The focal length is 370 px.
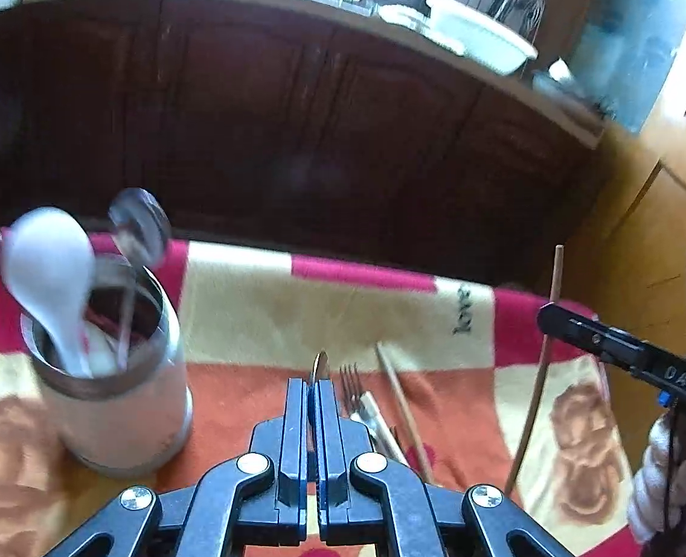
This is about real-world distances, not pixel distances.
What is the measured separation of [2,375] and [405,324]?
385 millimetres

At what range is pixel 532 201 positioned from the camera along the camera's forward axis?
1142 mm

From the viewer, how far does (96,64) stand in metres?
0.649

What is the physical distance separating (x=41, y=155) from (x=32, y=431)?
95.7 cm

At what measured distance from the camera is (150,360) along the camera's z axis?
0.525 feet

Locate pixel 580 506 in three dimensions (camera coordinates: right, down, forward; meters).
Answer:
(0.287, 0.254, 0.308)

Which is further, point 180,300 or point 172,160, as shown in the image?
point 172,160

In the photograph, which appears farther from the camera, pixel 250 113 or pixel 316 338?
pixel 250 113

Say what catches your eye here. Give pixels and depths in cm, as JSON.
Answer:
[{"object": "white spoon", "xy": [51, 271], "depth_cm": 14.8}, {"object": "metal spoon", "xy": [138, 222], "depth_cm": 16.9}, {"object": "white basin", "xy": [483, 32], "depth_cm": 81.3}, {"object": "fork", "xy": [356, 391], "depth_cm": 32.9}, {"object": "patterned blanket", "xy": [250, 300], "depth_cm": 32.0}, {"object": "white holder cup", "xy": [118, 391], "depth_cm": 14.6}]

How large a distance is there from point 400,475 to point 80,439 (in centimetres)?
19.2

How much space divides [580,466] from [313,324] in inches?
14.74

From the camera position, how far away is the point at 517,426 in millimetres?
368

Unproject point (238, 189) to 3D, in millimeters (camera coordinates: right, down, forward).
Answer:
(-289, -252, 997)

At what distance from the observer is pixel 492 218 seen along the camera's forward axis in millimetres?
1173

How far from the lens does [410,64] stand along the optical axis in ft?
2.655

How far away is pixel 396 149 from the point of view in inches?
38.47

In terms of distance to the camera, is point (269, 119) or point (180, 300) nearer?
point (180, 300)

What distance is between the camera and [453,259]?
1292mm
